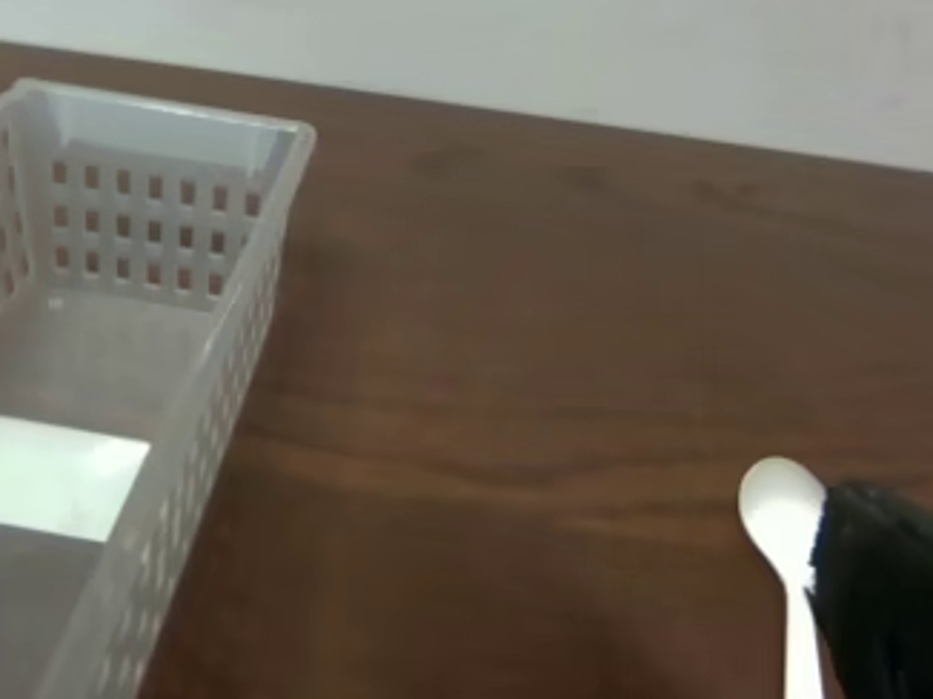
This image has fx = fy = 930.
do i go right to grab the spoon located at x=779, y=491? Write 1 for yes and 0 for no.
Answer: 1
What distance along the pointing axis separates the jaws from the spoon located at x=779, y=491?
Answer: around 19.9 cm
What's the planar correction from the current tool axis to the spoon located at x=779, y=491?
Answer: right by 15.4 cm, down by 16.2 cm
